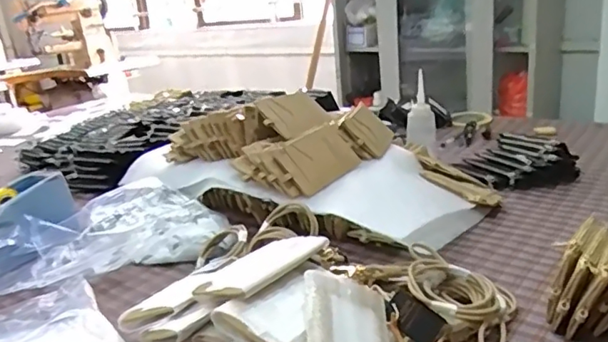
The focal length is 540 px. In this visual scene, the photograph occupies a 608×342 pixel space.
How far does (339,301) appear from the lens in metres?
0.442

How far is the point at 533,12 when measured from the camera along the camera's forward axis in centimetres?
183.6

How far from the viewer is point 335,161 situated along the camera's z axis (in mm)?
692

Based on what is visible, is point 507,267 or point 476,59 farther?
point 476,59

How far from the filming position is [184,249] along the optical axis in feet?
2.191

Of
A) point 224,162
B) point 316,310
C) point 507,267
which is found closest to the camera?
point 316,310

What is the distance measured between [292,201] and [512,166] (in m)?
0.377

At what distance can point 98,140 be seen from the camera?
1102 mm

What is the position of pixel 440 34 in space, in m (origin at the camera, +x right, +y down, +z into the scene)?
(0.546, -0.546, 2.165)

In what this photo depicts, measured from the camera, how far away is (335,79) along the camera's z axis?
8.117ft

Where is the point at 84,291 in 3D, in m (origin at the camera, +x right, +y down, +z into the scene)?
(-0.234, 0.129, 0.579)

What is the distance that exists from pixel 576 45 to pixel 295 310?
1.939 metres

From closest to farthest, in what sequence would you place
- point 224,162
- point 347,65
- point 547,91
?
point 224,162, point 547,91, point 347,65

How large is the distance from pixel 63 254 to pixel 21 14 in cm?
222.5

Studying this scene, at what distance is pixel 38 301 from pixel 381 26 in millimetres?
1877

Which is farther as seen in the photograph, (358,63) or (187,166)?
(358,63)

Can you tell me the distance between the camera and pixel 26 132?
4.932 ft

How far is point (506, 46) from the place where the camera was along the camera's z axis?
1.957 meters

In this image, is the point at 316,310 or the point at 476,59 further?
the point at 476,59

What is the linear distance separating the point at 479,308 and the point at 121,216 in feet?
1.646

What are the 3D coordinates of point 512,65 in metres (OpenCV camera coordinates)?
(0.757, -0.384, 1.965)

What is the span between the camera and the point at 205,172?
0.778 meters

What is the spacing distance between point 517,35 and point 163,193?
5.248 ft
